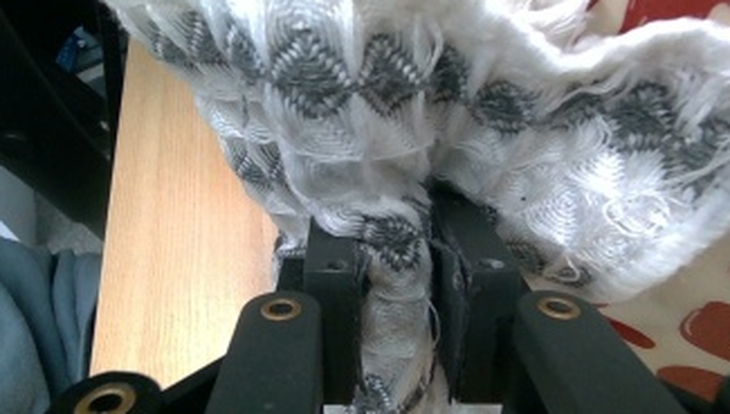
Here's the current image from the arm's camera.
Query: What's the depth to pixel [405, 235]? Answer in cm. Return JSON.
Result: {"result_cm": 8.5}
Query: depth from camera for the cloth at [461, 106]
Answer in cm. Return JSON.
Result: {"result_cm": 7.9}
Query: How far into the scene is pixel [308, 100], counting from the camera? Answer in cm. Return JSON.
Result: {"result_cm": 7.2}
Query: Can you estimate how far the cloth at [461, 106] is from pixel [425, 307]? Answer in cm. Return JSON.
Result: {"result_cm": 3.6}
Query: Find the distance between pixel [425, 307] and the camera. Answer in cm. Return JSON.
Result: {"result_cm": 8.9}
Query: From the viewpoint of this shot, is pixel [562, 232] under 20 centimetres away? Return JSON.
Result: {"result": true}
